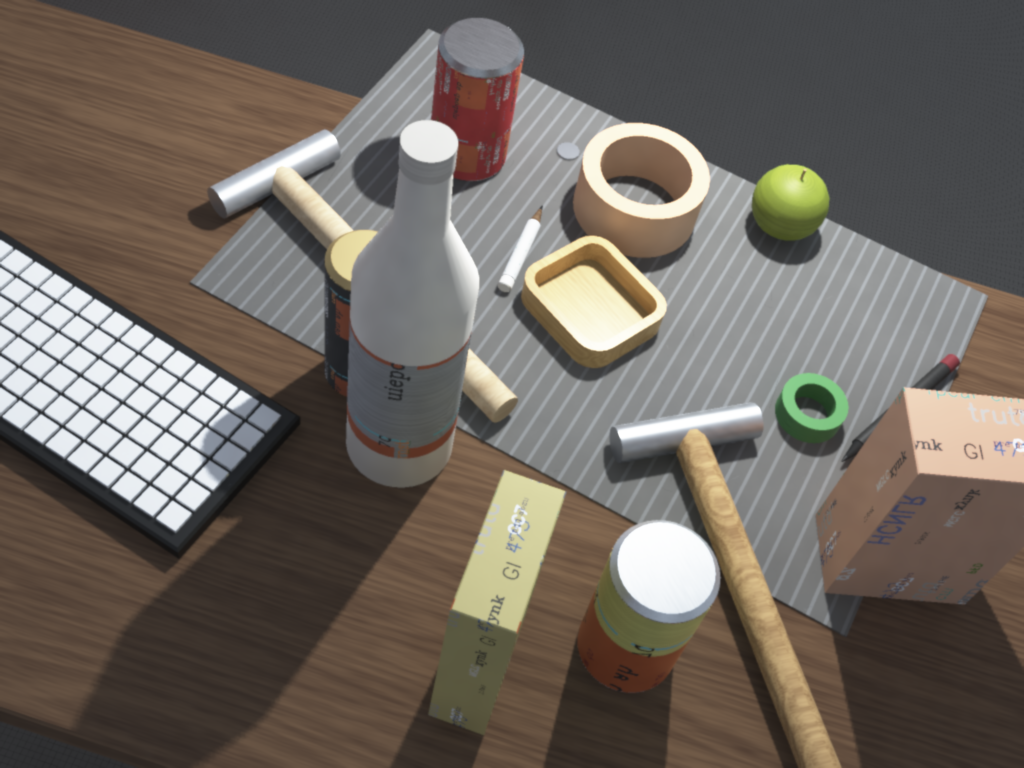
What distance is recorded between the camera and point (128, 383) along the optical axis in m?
0.882

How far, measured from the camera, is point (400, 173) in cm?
66.7

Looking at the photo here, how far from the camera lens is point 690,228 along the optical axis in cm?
102.8

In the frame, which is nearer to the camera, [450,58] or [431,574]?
[431,574]

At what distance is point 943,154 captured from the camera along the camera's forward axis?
2.381 meters

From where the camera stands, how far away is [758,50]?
2.481 m

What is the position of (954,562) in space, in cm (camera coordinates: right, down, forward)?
(29.2, 11.8, 83.1)

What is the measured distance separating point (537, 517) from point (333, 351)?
9.67 inches

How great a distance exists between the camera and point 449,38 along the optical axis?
963 millimetres

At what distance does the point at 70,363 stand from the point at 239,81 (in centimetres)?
32.3

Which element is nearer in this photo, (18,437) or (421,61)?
(18,437)

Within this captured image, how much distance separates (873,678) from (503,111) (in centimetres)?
50.2

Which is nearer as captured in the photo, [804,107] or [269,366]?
[269,366]

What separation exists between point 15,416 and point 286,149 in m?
0.303

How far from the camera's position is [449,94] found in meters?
0.974

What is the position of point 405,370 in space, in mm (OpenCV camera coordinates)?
(-64, -8, 761)

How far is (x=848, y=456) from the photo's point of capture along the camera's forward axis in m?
0.933
